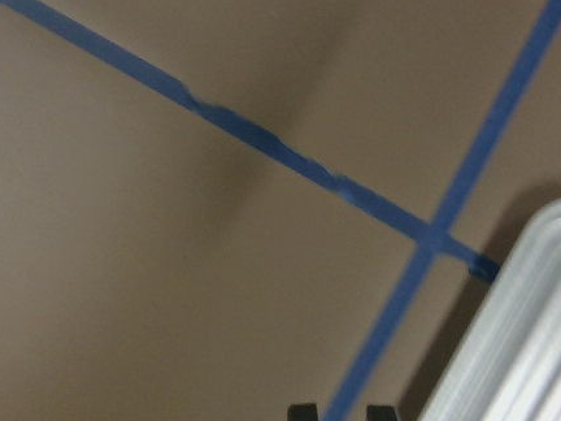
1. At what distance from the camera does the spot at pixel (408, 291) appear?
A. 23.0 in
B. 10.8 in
B. 10.8 in
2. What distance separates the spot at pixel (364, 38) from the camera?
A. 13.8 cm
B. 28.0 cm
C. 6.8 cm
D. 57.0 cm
B. 28.0 cm
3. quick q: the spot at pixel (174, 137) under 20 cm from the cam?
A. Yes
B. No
B. No
